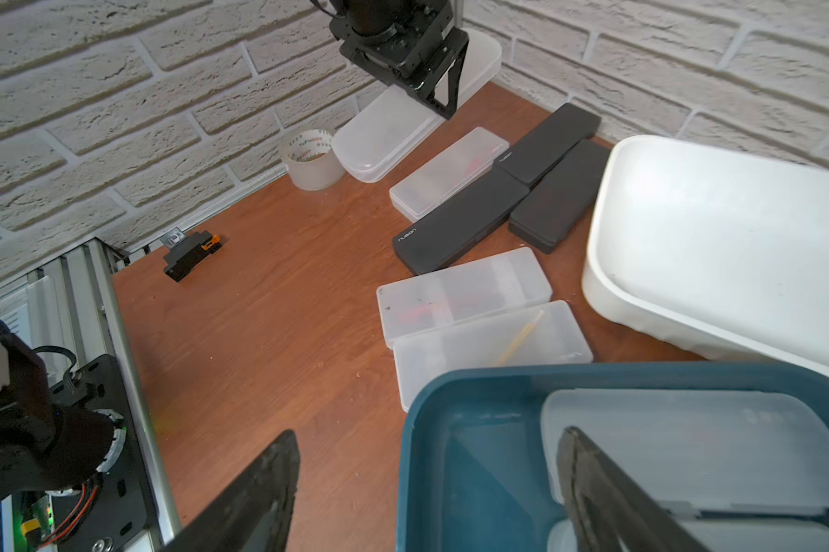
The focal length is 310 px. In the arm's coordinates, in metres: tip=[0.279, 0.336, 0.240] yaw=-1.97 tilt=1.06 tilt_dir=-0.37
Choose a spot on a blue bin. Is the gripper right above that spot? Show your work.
Blue bin: pixel (483, 377)
Spot straight below the gripper: (444, 481)
Offset right in the picture ≈ 0.034 m
Offset up in the picture ≈ 0.066 m
Picture right, in the arm's axes = (cos(yaw), sin(yaw)) = (cos(-1.97), sin(-1.97)) = (-0.389, -0.921)
Picture up, in the arm's axes = (-sin(yaw), cos(yaw)) = (0.921, -0.389)
Move = offset right × picture right + offset up × picture up = 0.034 × (-0.389, -0.921) + 0.066 × (0.921, -0.389) = (0.048, -0.057) m
Goal = tip + move = (0.279, 0.336) + (0.048, -0.057) = (0.327, 0.279) m
Distance to move = √(0.048² + (-0.057)²) = 0.075 m
Lined up (within 0.02 m)? 0.075 ≥ 0.02, so no
